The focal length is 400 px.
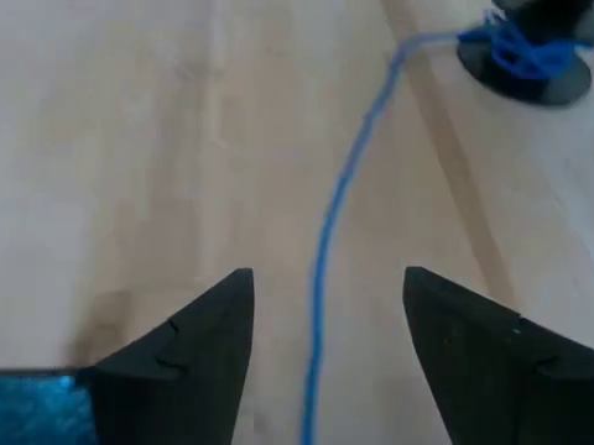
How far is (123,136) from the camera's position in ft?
0.512

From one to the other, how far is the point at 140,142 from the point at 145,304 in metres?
0.069

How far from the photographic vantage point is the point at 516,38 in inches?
6.81

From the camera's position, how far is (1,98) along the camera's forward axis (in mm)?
162

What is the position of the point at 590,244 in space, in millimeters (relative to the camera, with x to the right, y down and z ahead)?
(108, 8, 146)

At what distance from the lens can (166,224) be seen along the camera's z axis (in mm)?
136

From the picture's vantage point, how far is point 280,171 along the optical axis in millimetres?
153

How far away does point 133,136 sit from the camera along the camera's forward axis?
0.156m

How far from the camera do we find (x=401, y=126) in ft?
0.565

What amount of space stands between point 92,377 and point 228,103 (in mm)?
153

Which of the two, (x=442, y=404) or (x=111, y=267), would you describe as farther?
(x=111, y=267)

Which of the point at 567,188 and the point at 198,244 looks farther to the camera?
the point at 567,188

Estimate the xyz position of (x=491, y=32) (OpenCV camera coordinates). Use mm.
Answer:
(92, -90, 187)

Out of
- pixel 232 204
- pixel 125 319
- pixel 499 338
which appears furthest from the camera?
pixel 232 204

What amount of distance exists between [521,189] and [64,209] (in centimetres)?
17.1

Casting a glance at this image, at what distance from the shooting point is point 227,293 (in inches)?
3.30

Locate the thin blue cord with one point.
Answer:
[327,235]

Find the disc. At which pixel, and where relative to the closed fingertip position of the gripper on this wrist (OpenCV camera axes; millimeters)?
(553, 92), offset (115, -81, 82)

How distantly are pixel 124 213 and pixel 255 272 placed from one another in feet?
0.167
